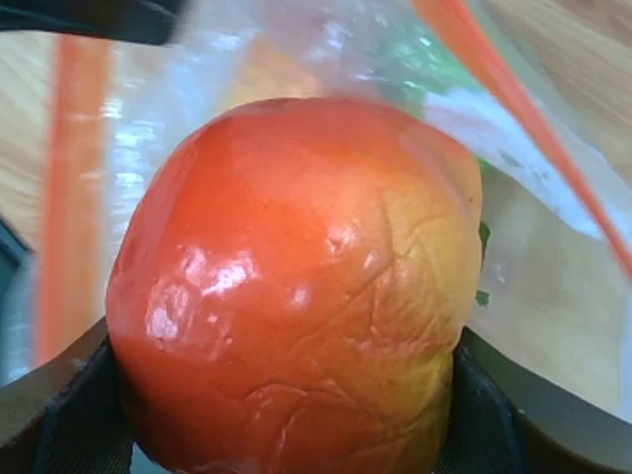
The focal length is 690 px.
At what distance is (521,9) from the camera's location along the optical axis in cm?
30.3

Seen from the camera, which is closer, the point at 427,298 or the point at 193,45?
the point at 427,298

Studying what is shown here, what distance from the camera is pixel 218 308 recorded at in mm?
101

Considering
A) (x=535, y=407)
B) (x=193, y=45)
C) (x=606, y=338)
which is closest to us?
(x=535, y=407)

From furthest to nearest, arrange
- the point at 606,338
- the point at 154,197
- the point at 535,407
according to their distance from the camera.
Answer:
the point at 606,338, the point at 154,197, the point at 535,407

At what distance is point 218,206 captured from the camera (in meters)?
0.104

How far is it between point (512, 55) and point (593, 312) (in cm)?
11.6

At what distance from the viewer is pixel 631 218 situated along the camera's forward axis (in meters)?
0.281

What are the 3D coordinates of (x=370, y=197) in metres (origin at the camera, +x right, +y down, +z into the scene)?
(0.008, -0.006, 0.103)

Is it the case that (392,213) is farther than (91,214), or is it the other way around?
(91,214)

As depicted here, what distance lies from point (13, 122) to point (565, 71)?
0.295 meters

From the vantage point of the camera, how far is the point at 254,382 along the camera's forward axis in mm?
100

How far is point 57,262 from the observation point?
0.509ft

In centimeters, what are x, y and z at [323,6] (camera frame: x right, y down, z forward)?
(0.1, -4.8, 14.3)

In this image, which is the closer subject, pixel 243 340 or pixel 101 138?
pixel 243 340

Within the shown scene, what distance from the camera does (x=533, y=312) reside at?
291 mm

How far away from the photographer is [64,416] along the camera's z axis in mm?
87

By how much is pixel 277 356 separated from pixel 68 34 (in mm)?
87

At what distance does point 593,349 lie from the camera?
28.2cm

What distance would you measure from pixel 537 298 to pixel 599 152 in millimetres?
66

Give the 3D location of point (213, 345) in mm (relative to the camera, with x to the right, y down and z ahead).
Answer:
(-15, 16, 101)

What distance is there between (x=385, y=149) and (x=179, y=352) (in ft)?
0.147

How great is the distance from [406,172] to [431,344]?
27 mm
